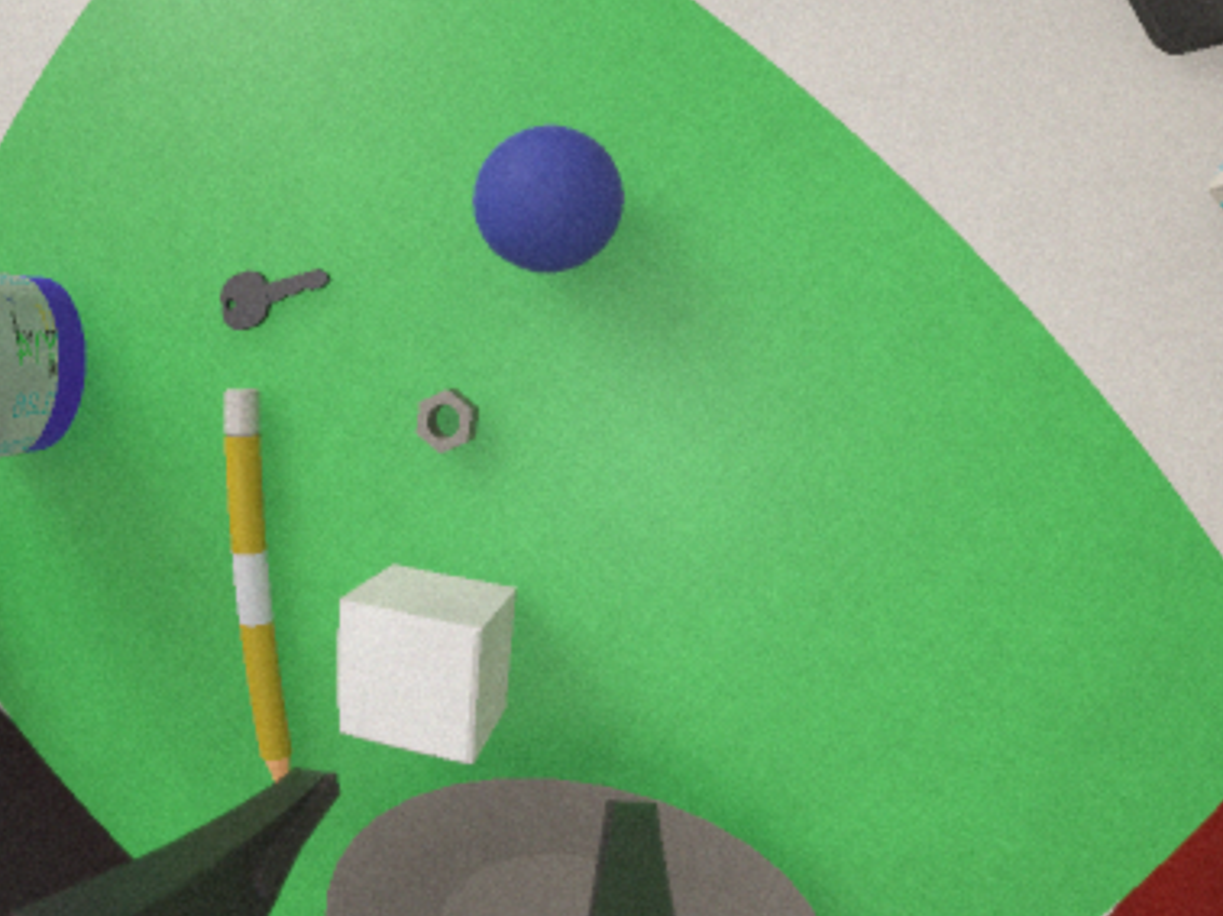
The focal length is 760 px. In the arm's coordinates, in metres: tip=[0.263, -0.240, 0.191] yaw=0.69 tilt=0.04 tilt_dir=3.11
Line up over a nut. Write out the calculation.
Nut: at (435, 432)
Where the gripper would land: (570, 610)
Error right in the image: about -0.039 m
Error up in the image: about 0.053 m
Image right, in the arm's axes = (cos(yaw), sin(yaw)) = (cos(0.69), sin(0.69)) = (0.771, 0.637)
Image up, in the arm's axes = (-sin(yaw), cos(yaw)) = (-0.637, 0.771)
Move = error right * image right + error up * image up = -0.039 * (0.771, 0.637) + 0.053 * (-0.637, 0.771) = (-0.064, 0.016) m
Target = tip + move = (0.263, -0.240) + (-0.064, 0.016) = (0.199, -0.224) m
Length of the move = sqrt((-0.064)^2 + 0.016^2) = 0.066 m
Already lined up (within 0.02 m)? 0.066 >= 0.02, so no
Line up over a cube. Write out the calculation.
Cube: at (425, 661)
Where the gripper would land: (570, 610)
Error right in the image: about -0.032 m
Error up in the image: about -0.004 m
Image right, in the arm's axes = (cos(yaw), sin(yaw)) = (cos(0.69), sin(0.69)) = (0.771, 0.637)
Image up, in the arm's axes = (-sin(yaw), cos(yaw)) = (-0.637, 0.771)
Move = error right * image right + error up * image up = -0.032 * (0.771, 0.637) + (-0.004) * (-0.637, 0.771) = (-0.022, -0.023) m
Target = tip + move = (0.263, -0.240) + (-0.022, -0.023) = (0.241, -0.263) m
Length of the move = sqrt((-0.022)^2 + (-0.023)^2) = 0.032 m
Already lined up (within 0.02 m)? 0.032 >= 0.02, so no
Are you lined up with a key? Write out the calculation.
Key: at (260, 296)
Where the gripper would land: (570, 610)
Error right in the image: about -0.103 m
Error up in the image: about 0.095 m
Image right, in the arm's axes = (cos(yaw), sin(yaw)) = (cos(0.69), sin(0.69)) = (0.771, 0.637)
Image up, in the arm's axes = (-sin(yaw), cos(yaw)) = (-0.637, 0.771)
Move = error right * image right + error up * image up = -0.103 * (0.771, 0.637) + 0.095 * (-0.637, 0.771) = (-0.140, 0.008) m
Target = tip + move = (0.263, -0.240) + (-0.140, 0.008) = (0.123, -0.232) m
Length of the move = sqrt((-0.140)^2 + 0.008^2) = 0.140 m
Lined up (within 0.02 m)? 0.140 >= 0.02, so no
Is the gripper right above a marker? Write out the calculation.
Marker: at (253, 574)
Where the gripper would land: (570, 610)
Error right in the image: about -0.104 m
Error up in the image: about 0.006 m
Image right, in the arm's axes = (cos(yaw), sin(yaw)) = (cos(0.69), sin(0.69)) = (0.771, 0.637)
Image up, in the arm's axes = (-sin(yaw), cos(yaw)) = (-0.637, 0.771)
Move = error right * image right + error up * image up = -0.104 * (0.771, 0.637) + 0.006 * (-0.637, 0.771) = (-0.084, -0.062) m
Target = tip + move = (0.263, -0.240) + (-0.084, -0.062) = (0.179, -0.302) m
Length of the move = sqrt((-0.084)^2 + (-0.062)^2) = 0.104 m
Lined up (within 0.02 m)? 0.104 >= 0.02, so no
